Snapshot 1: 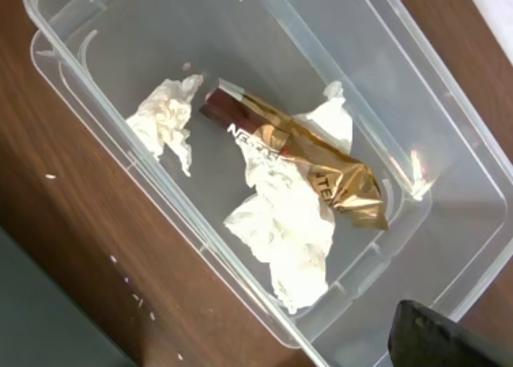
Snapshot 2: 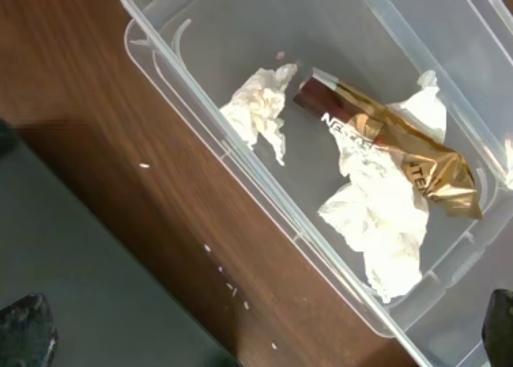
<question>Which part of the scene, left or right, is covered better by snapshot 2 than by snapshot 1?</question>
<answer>left</answer>
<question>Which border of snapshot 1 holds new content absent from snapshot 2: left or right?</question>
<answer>right</answer>
